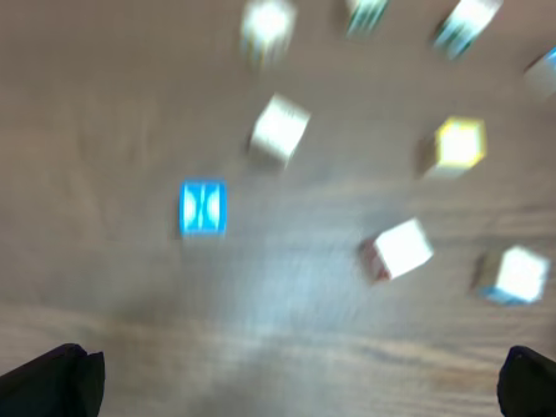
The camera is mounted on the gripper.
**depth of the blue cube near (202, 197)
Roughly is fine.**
28 cm

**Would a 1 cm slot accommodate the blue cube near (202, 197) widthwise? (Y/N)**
N

